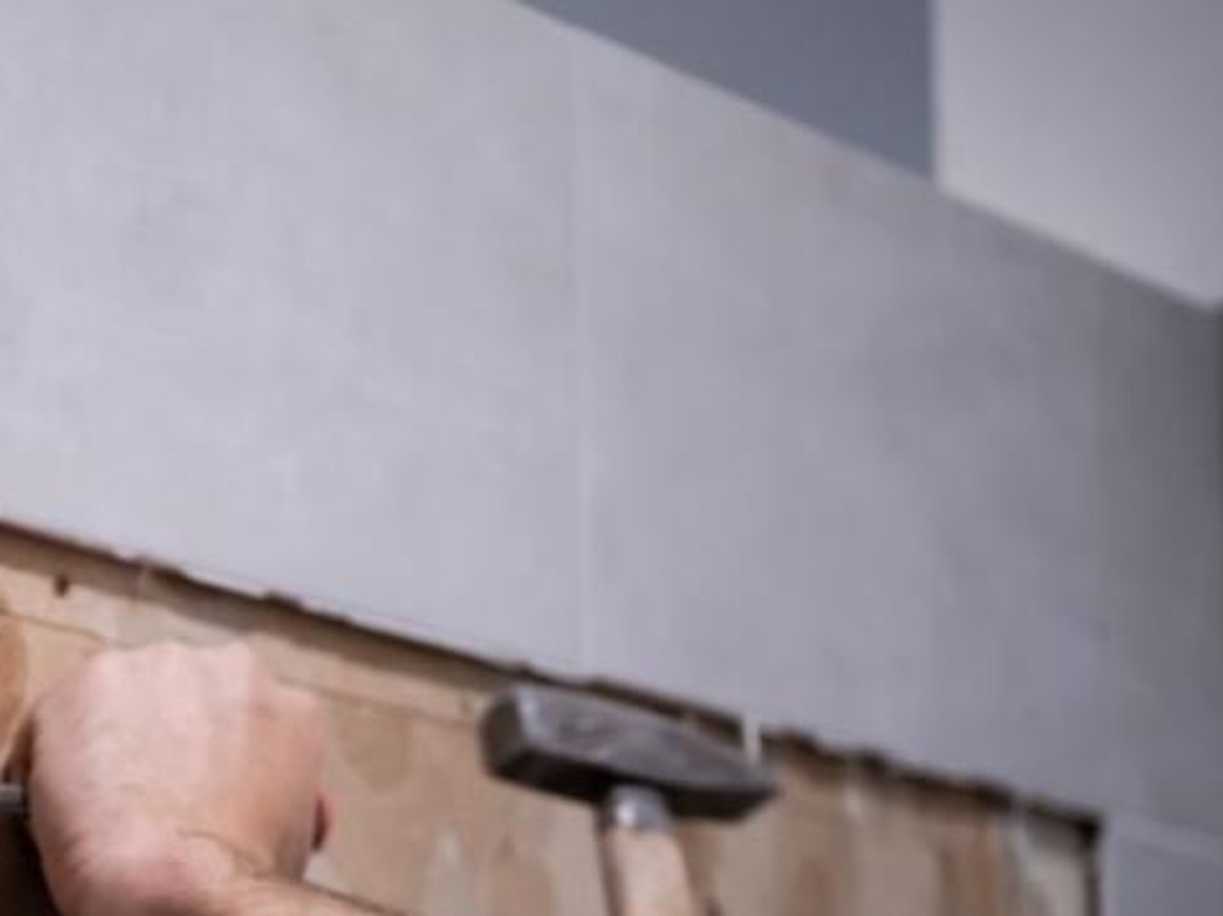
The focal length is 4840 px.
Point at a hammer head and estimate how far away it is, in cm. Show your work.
Position in the image: (616, 753)
Edges: (483, 724), (773, 788)
Apparent span = sqrt((773 - 483)^2 + (788 - 724)^2) = 297 px
Physical span: about 10.7 cm
Depth = focal length * physical span / apparent span = 4840 * 10.7 / 297 = 174.4 cm
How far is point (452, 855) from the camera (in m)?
1.795
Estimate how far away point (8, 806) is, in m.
1.610
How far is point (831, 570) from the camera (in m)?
1.971
